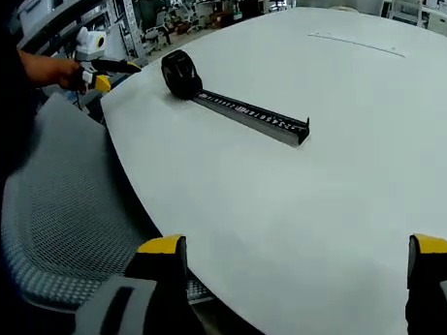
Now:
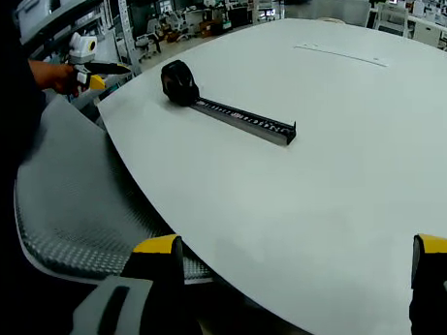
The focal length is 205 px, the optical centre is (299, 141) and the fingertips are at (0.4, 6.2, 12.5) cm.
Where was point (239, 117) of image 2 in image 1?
[244, 112]
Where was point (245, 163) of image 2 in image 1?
[251, 165]
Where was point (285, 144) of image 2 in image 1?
[296, 144]
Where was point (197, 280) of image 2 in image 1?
[197, 300]
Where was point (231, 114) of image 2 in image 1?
[235, 108]
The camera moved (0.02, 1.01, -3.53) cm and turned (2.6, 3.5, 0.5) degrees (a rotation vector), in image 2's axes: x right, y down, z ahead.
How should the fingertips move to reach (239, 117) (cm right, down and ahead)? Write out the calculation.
Match in image 1: (244, 112)
Lens distortion: small
Corrected for the turn = (244, 112) rotated by (-2.6, -3.5, -0.5) degrees = (230, 122)
Disparity in x = 230 - 239 = -9 px, too small to triangulate
Depth by eye ≈ 30.6 cm
Right of the camera ≈ -9.4 cm
Down from the camera ≈ -3.8 cm
Offset = (right, down, depth) - fingertips = (-9.4, -3.8, 30.6) - (0.4, 6.2, 12.5) = (-9.8, -10.0, 18.1) cm
Between the fingers? no
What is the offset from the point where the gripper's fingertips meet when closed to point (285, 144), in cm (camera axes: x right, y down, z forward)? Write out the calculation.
Match in image 1: (296, 144)
Lens distortion: small
Corrected for the turn = (296, 144) rotated by (-2.6, -3.5, -0.5) degrees = (283, 153)
Disparity in y = 153 - 144 = 9 px, too small to triangulate
Depth by eye ≈ 27.9 cm
Right of the camera = (x - centre x) · depth / focal length = (285 - 299) · 27.9 / 205 = -1.9 cm
Down from the camera = (y - centre y) · depth / focal length = (144 - 141) · 27.9 / 205 = 0.4 cm
Offset = (right, down, depth) - fingertips = (-1.9, 0.4, 27.9) - (0.4, 6.2, 12.5) = (-2.3, -5.8, 15.4) cm
Between the fingers? no
